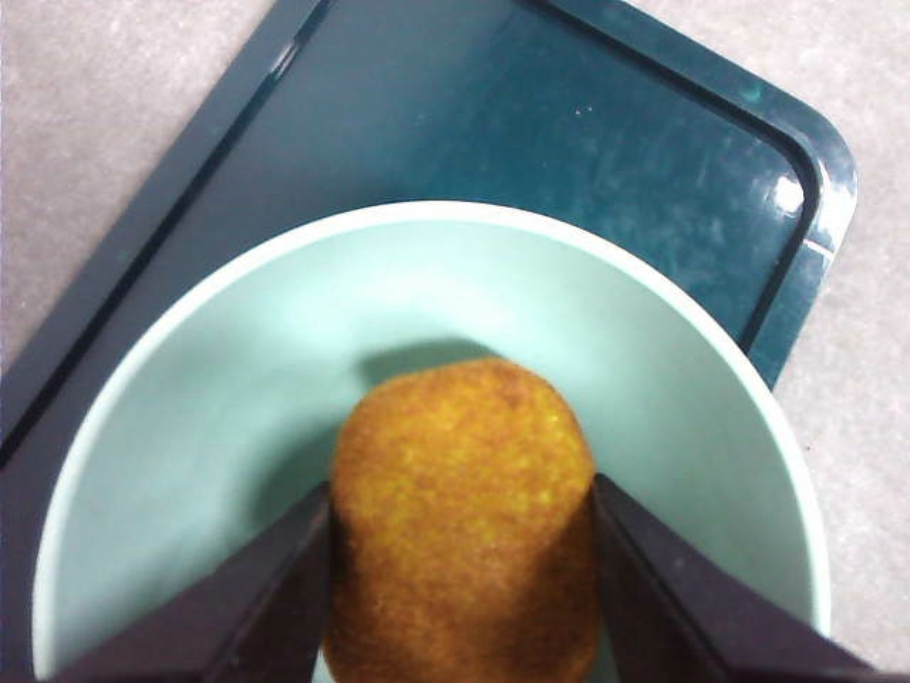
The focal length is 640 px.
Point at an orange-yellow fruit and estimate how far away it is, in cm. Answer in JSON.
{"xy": [462, 514], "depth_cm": 10.2}
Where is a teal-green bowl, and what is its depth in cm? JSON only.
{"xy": [215, 413], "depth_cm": 12.5}
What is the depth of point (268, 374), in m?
0.133
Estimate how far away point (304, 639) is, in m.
0.099
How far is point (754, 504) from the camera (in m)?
0.113
